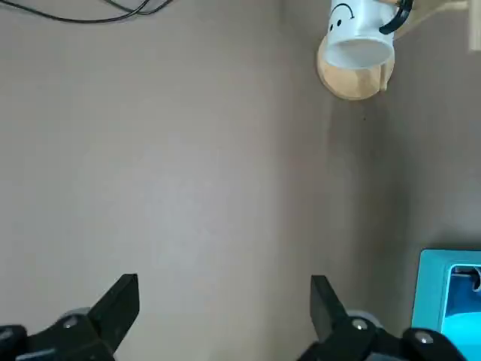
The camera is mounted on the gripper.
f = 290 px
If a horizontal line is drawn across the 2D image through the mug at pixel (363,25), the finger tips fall below it.
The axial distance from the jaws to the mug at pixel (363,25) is 24.5 centimetres.
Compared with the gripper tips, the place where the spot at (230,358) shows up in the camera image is lower.
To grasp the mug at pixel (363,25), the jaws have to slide right.
